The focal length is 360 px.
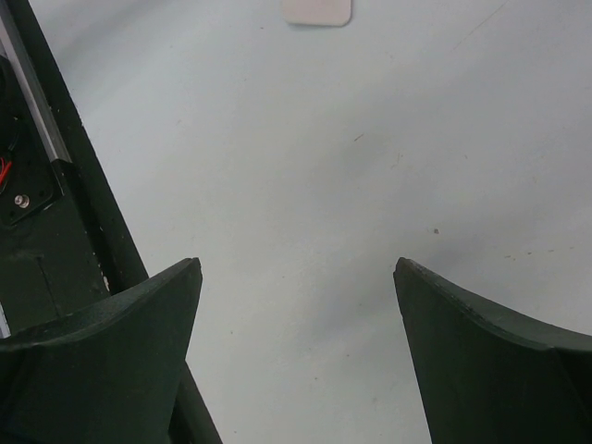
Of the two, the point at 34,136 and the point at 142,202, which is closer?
the point at 142,202

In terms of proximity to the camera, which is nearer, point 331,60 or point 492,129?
point 492,129

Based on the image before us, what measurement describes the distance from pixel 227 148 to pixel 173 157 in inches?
2.24

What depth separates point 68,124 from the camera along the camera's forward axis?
39.2cm

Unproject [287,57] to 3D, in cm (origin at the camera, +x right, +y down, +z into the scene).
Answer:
(-1.2, -16.0, 34.6)

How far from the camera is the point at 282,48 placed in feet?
1.142

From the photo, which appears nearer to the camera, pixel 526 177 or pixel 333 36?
pixel 526 177

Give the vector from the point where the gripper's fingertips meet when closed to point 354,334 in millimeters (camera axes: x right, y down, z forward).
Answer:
(46, 74, 148)

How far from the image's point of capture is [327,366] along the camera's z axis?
0.298 m

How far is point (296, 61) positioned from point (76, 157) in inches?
10.02

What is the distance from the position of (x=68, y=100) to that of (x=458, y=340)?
1.502 feet

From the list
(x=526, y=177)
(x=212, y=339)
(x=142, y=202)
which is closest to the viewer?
(x=526, y=177)

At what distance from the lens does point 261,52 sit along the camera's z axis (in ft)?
1.156

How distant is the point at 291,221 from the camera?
0.322 m

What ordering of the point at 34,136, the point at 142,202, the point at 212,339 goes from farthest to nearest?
the point at 34,136 > the point at 142,202 > the point at 212,339

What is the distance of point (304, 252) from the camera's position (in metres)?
0.316

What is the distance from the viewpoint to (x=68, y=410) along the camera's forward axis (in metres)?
0.067

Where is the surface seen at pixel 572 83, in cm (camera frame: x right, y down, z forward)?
(22.0, -11.4, 28.9)

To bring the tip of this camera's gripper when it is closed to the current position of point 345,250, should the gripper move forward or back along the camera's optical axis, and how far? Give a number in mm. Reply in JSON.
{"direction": "forward", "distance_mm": 159}

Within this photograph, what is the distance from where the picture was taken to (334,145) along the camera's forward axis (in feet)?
1.061

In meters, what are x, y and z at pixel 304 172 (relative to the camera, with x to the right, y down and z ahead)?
(0.004, -0.047, 0.326)

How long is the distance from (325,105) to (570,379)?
308 millimetres

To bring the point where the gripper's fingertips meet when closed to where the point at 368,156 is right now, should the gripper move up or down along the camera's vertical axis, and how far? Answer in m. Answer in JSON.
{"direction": "up", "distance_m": 0.076}

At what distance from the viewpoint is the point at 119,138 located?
373 mm

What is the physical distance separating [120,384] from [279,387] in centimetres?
24.2

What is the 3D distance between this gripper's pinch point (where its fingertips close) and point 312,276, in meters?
0.165

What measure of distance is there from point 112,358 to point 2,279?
39.4 centimetres
